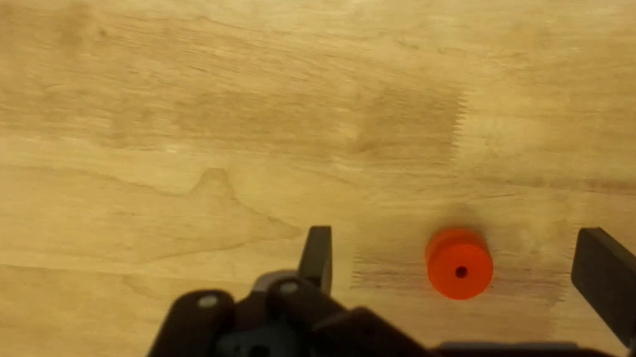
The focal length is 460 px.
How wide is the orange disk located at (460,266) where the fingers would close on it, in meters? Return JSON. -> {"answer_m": 0.036}
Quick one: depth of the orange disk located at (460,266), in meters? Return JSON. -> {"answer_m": 0.259}
